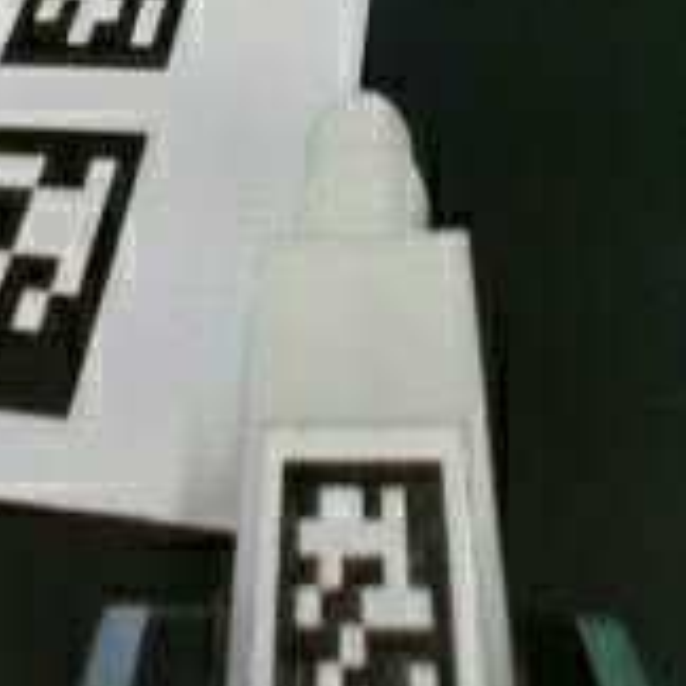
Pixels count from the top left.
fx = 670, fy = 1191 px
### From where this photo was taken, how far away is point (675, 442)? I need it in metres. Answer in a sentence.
Looking through the camera, point (675, 442) is about 0.115 metres away.

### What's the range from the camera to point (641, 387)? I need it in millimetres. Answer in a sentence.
The depth of point (641, 387) is 120 millimetres.

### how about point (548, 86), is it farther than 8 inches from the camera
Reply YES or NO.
NO.

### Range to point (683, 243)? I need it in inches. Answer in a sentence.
The depth of point (683, 243) is 5.2 inches.

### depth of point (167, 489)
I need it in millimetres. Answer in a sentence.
From where the picture was taken, point (167, 489) is about 118 millimetres away.

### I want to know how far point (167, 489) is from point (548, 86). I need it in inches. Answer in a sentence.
The vector from point (167, 489) to point (548, 86) has a length of 3.8 inches.

